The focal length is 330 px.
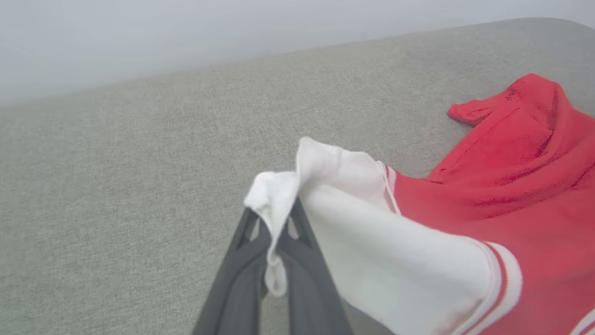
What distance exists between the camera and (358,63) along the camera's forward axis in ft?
1.33

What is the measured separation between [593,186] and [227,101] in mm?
331

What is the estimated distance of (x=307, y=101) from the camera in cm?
34.5

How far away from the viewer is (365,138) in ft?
1.00

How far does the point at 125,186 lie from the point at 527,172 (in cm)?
33.2

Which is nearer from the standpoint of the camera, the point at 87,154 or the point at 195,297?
the point at 195,297

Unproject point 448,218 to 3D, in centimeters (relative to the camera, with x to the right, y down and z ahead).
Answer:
(11.0, 3.7, 23.9)

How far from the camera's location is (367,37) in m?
0.65

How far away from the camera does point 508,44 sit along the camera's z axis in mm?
456

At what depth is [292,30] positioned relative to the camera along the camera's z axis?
58.4 centimetres

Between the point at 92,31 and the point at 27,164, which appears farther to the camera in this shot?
the point at 92,31

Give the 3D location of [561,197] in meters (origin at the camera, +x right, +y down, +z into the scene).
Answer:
(0.200, 0.023, 0.247)

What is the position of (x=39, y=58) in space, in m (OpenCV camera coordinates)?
(-0.385, -0.164, 0.469)

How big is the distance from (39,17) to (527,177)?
60.8 cm

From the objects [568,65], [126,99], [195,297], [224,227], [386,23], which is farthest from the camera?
[386,23]

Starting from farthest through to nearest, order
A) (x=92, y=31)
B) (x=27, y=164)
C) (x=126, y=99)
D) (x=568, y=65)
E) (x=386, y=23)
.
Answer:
(x=386, y=23)
(x=92, y=31)
(x=568, y=65)
(x=126, y=99)
(x=27, y=164)

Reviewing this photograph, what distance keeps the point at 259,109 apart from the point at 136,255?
0.18 metres

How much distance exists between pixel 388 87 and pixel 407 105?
0.120ft

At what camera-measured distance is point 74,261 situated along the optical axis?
0.22 meters

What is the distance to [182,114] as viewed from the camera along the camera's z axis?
0.33 meters

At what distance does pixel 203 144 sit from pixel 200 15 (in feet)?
1.02

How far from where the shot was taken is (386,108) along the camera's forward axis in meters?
0.34

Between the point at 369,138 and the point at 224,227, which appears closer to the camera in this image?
the point at 224,227
